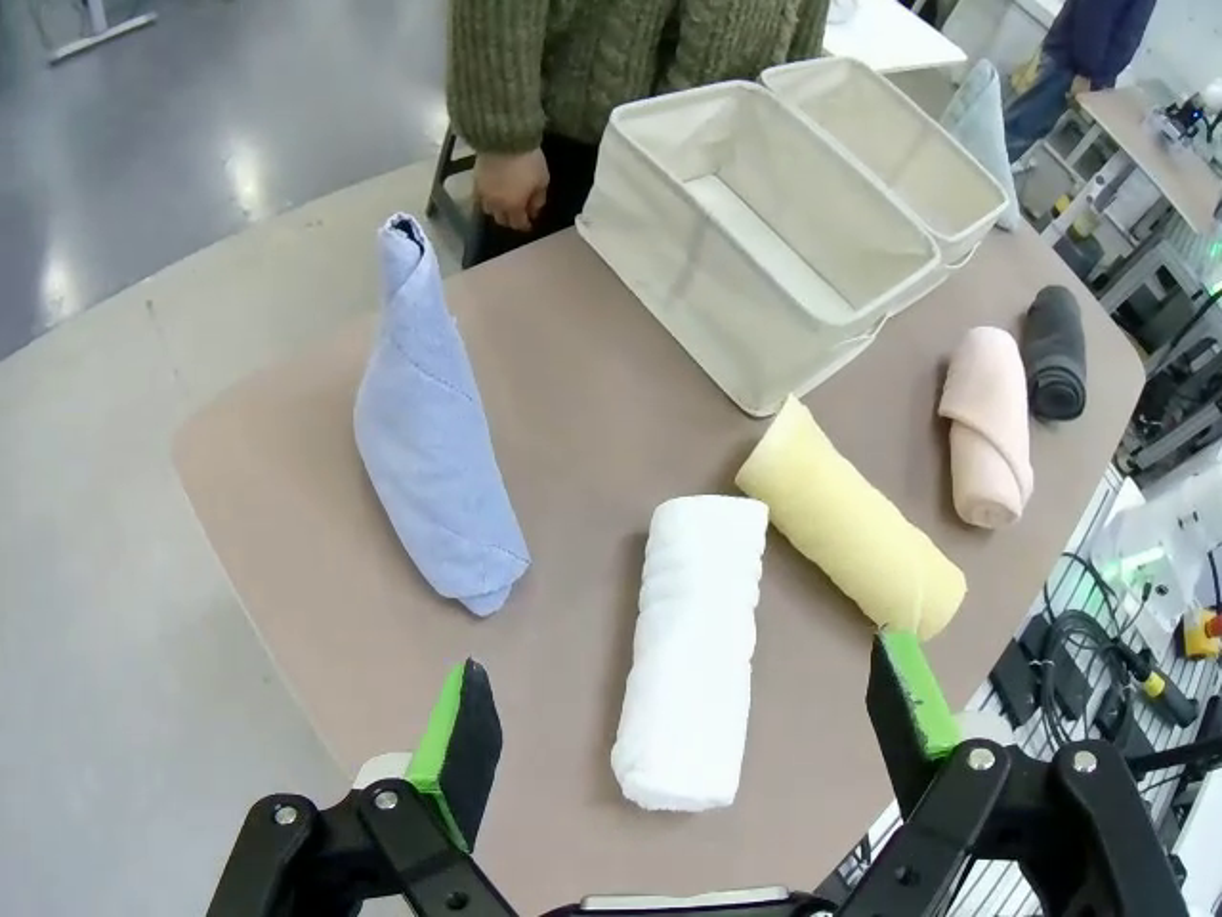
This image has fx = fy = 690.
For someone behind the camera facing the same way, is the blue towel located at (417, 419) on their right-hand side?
no

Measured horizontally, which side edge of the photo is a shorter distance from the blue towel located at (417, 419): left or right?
left

